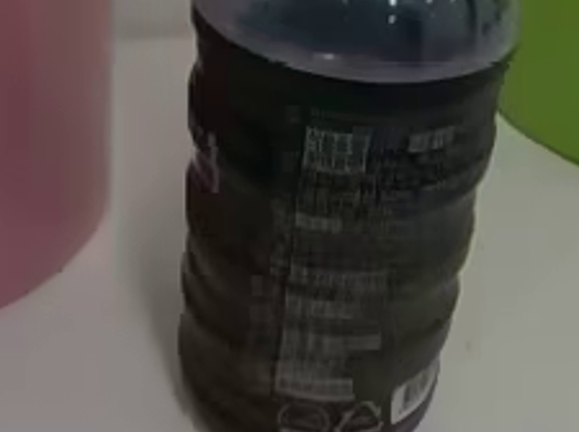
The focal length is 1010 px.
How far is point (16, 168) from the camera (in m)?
0.271
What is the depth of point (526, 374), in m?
0.294
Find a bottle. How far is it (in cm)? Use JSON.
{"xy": [353, 24], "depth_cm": 18.6}
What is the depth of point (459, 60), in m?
0.191
